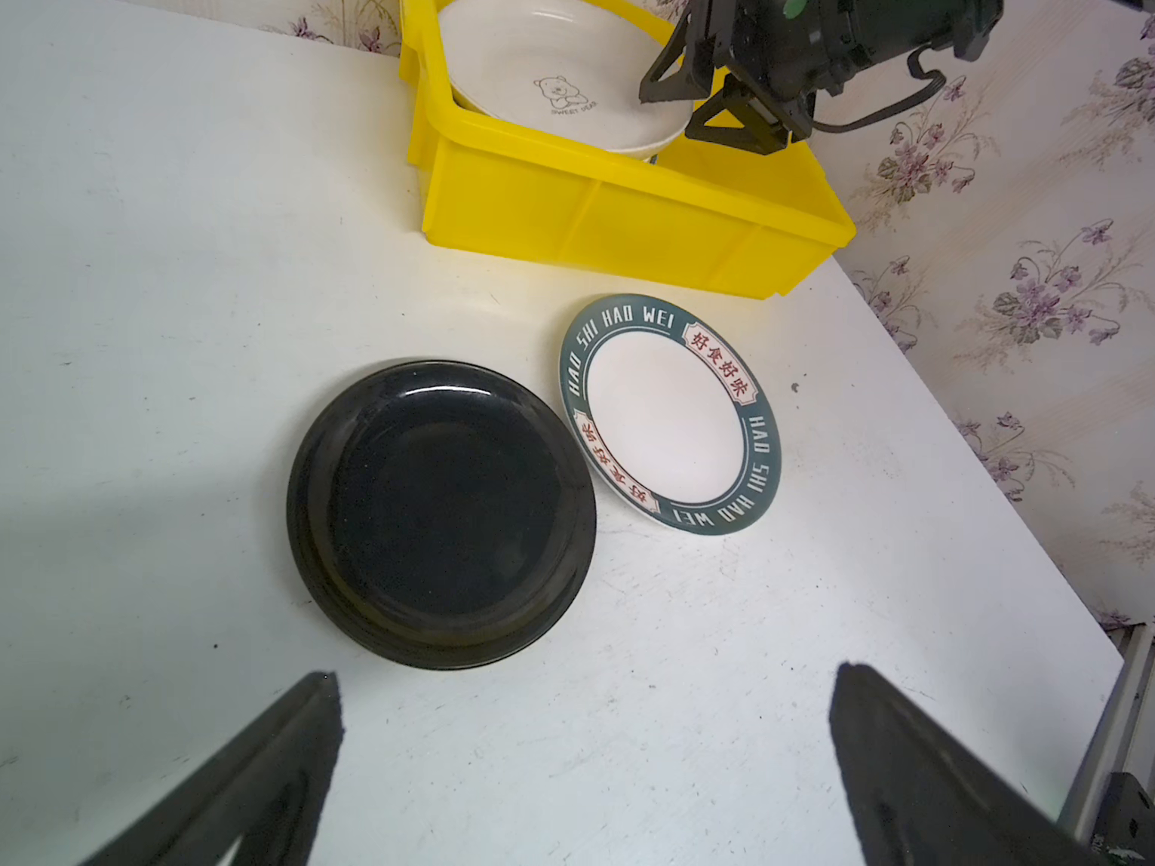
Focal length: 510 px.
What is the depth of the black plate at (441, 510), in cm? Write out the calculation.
True size ≈ 14.7 cm
Opposite edges: (441, 360), (441, 670)
Size in the image = 670 − 360 = 310 px
Distance from the camera = focal length × true size ÷ size in the image = 510 × 14.7 ÷ 310 = 24.2 cm
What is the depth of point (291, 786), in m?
0.080
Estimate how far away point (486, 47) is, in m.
0.402
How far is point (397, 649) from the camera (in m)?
0.213
